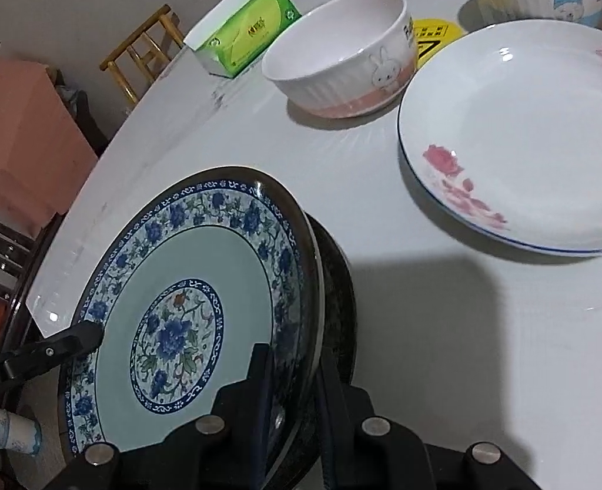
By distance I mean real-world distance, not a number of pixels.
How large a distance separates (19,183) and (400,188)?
223.8 cm

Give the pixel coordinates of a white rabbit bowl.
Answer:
(344,52)

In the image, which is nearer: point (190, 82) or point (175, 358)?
point (175, 358)

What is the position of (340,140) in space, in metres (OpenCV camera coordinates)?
(0.028, -0.074, 0.250)

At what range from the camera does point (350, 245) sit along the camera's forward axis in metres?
0.200

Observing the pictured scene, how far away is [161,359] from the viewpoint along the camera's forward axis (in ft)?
0.559

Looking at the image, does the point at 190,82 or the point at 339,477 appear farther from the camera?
the point at 190,82

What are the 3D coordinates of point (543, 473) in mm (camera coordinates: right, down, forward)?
(95, 86, 95)

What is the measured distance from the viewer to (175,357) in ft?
0.544

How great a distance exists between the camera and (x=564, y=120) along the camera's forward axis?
0.159 m

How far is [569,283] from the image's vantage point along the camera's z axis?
12.5 centimetres

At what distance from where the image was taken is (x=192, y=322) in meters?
0.170

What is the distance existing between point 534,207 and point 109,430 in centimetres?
25.4

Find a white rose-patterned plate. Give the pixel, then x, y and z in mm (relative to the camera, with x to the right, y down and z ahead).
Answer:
(549, 135), at (140, -63, 161)

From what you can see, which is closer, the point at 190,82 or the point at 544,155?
the point at 544,155

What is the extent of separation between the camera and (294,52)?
0.860 feet

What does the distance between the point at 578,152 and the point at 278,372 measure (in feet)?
0.602

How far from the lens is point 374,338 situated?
0.543ft
